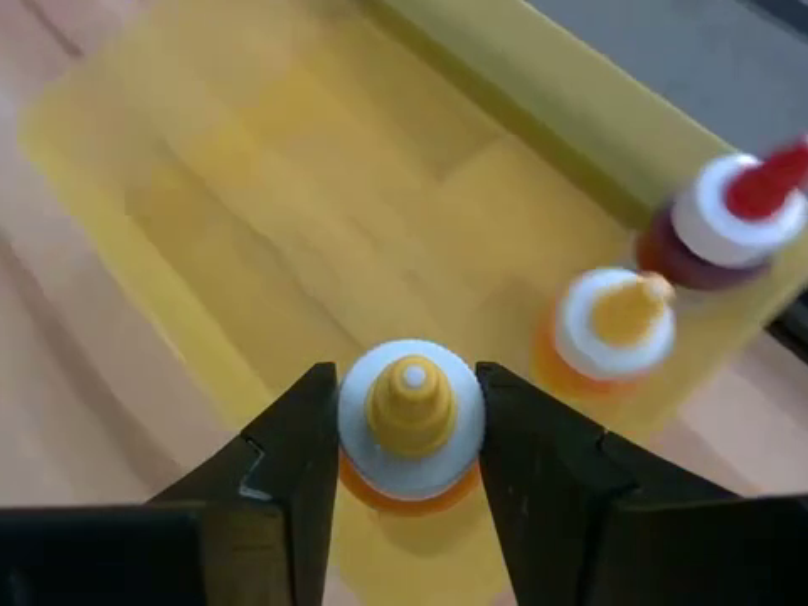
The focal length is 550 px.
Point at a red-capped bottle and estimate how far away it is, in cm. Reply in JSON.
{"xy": [734, 217], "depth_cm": 14.9}
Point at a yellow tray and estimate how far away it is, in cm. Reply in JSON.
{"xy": [345, 170], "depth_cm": 27.5}
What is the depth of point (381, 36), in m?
0.297
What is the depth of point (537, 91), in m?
0.242
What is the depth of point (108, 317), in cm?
26.7
